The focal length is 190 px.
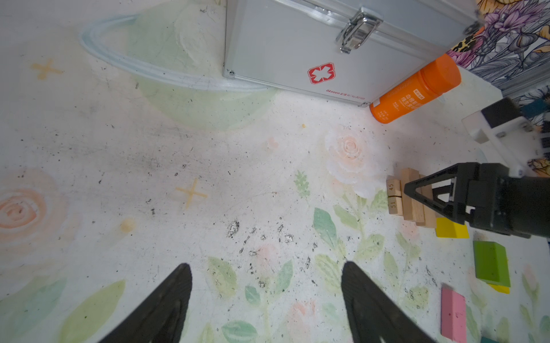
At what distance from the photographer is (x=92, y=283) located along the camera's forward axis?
168 millimetres

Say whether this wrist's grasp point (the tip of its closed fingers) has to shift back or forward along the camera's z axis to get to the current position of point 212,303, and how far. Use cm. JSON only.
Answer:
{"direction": "forward", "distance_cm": 10.0}

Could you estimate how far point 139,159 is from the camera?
20.4 cm

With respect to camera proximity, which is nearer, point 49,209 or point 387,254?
point 49,209

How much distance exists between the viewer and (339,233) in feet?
0.865

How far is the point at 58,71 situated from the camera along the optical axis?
7.84 inches

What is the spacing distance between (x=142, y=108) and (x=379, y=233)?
13.81 inches

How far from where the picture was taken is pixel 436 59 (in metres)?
0.259

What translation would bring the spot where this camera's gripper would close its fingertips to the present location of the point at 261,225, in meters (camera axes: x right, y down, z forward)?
(-0.008, 0.017, 0.136)

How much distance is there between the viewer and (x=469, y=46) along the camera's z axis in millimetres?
519

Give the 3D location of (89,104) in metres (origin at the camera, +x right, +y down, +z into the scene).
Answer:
(-0.187, -0.059, 0.201)

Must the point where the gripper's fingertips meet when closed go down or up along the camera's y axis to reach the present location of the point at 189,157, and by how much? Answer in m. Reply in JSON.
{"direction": "up", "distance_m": 0.059}

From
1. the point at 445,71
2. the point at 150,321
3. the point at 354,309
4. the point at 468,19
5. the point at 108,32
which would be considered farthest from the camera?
the point at 445,71

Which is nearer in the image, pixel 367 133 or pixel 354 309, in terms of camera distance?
pixel 354 309

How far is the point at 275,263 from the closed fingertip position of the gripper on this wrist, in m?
0.143

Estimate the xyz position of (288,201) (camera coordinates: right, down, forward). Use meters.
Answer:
(0.026, 0.045, 0.250)

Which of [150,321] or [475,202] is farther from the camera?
[475,202]

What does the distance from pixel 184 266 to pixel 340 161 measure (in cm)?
26.1

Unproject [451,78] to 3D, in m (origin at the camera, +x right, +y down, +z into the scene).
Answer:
(0.247, -0.108, 0.259)

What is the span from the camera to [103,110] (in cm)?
20.4

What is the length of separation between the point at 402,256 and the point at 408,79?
249mm

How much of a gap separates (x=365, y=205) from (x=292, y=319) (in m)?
0.177

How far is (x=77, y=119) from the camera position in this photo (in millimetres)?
194

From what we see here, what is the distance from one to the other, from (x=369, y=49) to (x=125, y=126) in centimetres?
28.6

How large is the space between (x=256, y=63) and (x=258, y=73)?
0.017 meters

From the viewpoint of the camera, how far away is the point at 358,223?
0.913 feet

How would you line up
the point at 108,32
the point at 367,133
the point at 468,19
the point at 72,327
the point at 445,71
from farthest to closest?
the point at 367,133 → the point at 445,71 → the point at 108,32 → the point at 468,19 → the point at 72,327
